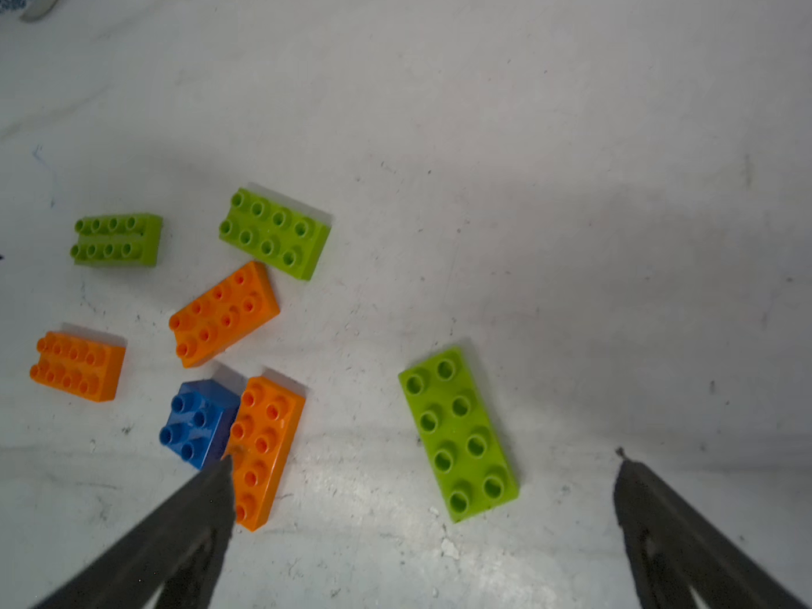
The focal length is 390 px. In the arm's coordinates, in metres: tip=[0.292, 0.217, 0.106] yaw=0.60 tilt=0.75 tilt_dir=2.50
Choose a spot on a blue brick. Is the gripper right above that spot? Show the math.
Blue brick: pixel (199, 424)
Spot straight below the gripper: (489, 430)
Error right in the picture ≈ -0.152 m
Error up in the picture ≈ -0.004 m
Picture right, in the arm's axes = (cos(yaw), sin(yaw)) = (cos(0.60), sin(0.60)) = (0.825, 0.565)
Picture up, in the arm's axes = (-sin(yaw), cos(yaw)) = (-0.565, 0.825)
Move = error right × picture right + error up × picture up = -0.152 × (0.825, 0.565) + (-0.004) × (-0.565, 0.825) = (-0.123, -0.089) m
New position = tip + move = (0.292, 0.217) + (-0.123, -0.089) = (0.169, 0.128) m
Distance to move = √((-0.123)² + (-0.089)²) = 0.152 m
Lined up (within 0.02 m)? 0.152 ≥ 0.02, so no
